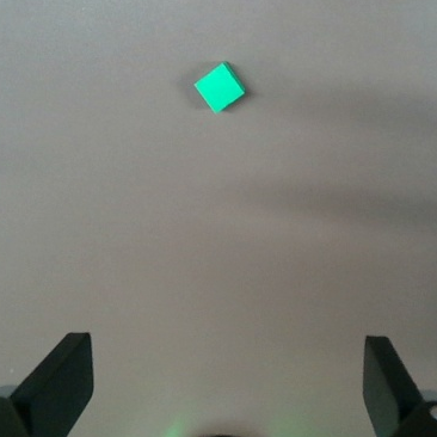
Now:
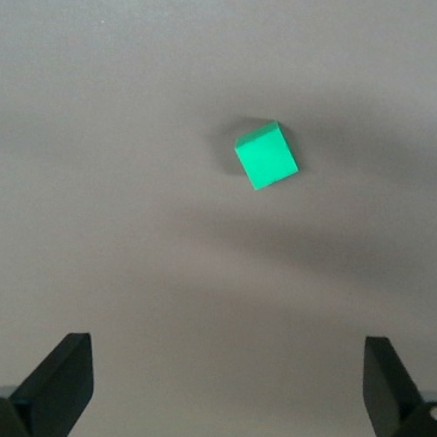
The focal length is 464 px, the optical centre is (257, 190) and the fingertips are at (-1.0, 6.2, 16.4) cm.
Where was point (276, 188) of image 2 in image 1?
[232, 110]
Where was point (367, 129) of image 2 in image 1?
[293, 54]
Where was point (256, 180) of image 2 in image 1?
[214, 105]
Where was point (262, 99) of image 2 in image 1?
[210, 45]
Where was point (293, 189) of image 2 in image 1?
[246, 110]
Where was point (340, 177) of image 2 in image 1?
[280, 94]
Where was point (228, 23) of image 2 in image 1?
out of view
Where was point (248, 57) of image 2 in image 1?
[194, 16]
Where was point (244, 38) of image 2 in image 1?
[188, 2]
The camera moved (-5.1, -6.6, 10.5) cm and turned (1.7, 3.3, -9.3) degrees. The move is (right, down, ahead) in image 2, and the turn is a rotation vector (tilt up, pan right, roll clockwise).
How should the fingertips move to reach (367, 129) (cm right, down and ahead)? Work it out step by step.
Match in image 1: (293, 54)
Lens distortion: small
With the camera's turn undone = (293, 54) rotated by (-1.7, -3.3, 9.3) degrees = (286, 75)
Disparity in x = 286 - 367 = -81 px
Pixels from centre = 286 - 257 = 29 px
Depth = (focal length * move right - pixels from centre * move ahead) / disparity = (464 * (-5.1) - 29 * 10.5) / (-81) = (-2366.4 - 304.5) / (-81) = -2670.9 / (-81) = 33.0 cm
Right of the camera = (x - centre x) * depth / focal length = (367 - 257) * 33.0 / 464 = 7.8 cm
Down from the camera = (y - centre y) * depth / focal length = (129 - 190) * 33.0 / 464 = -4.3 cm
From the fingertips = (right, down, depth) - fingertips = (7.8, -4.3, 33.0) - (-1.0, 6.2, 16.4) = (8.8, -10.5, 16.6) cm
Is that point where the fingertips would close? no
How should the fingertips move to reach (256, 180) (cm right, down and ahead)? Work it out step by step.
Match in image 1: (214, 105)
Lens distortion: small
With the camera's turn undone = (214, 105) rotated by (-1.7, -3.3, 9.3) degrees = (201, 111)
Disparity in y = 111 - 180 = -69 px
Pixels from centre = 111 - 190 = -79 px
Depth = (focal length * move down - pixels from centre * move ahead) / disparity = (464 * (-6.6) - (-79) * 10.5) / (-69) = (-3062.4 - (-829.5)) / (-69) = -2232.9 / (-69) = 32.4 cm
Right of the camera = (x - centre x) * depth / focal length = (256 - 257) * 32.4 / 464 = -0.1 cm
Down from the camera = (y - centre y) * depth / focal length = (180 - 190) * 32.4 / 464 = -0.7 cm
From the fingertips = (right, down, depth) - fingertips = (-0.1, -0.7, 32.4) - (-1.0, 6.2, 16.4) = (0.9, -6.9, 16.0) cm
Is that point where the fingertips would close? no
